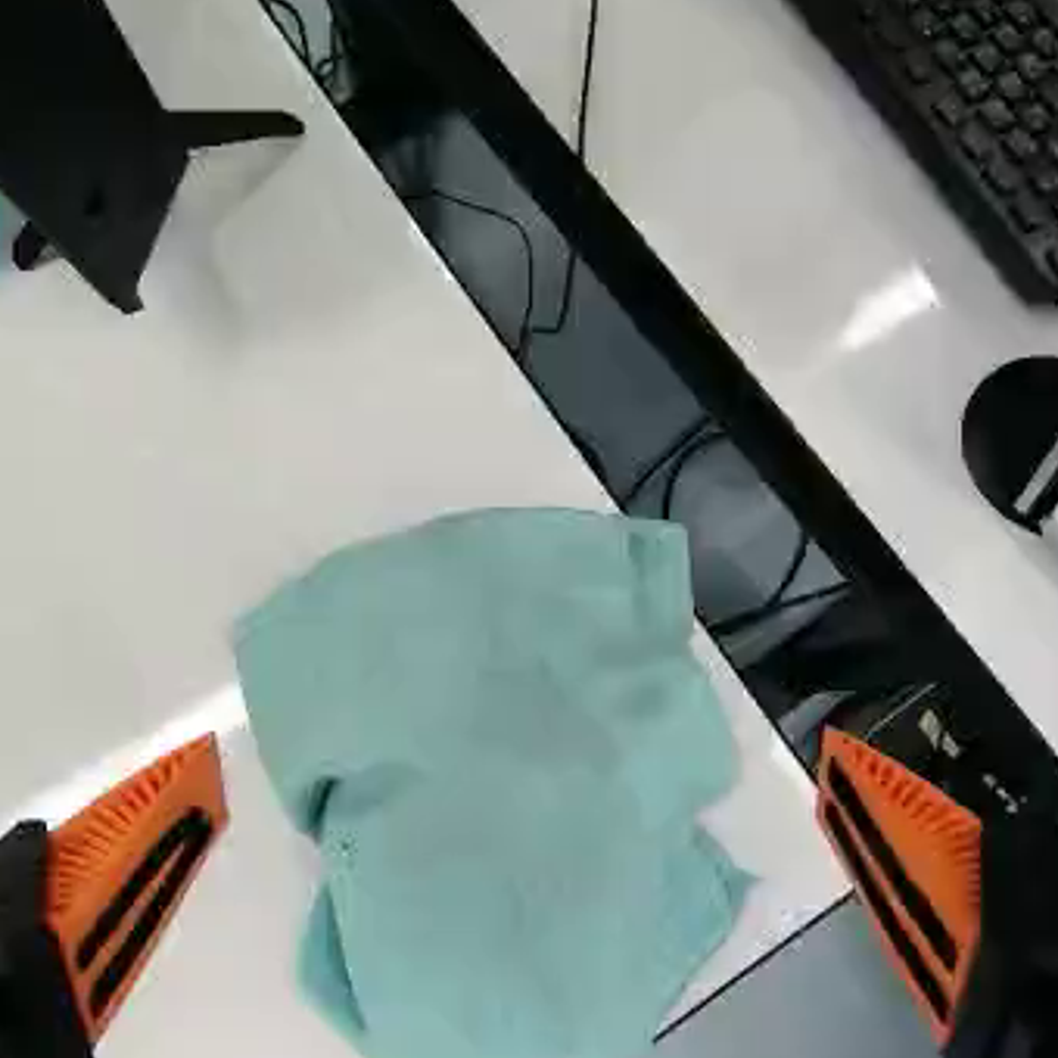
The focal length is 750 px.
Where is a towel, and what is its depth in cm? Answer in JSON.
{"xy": [493, 729], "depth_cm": 31.2}
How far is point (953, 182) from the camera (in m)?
0.353
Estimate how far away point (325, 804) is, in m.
0.304
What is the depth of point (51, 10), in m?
0.226
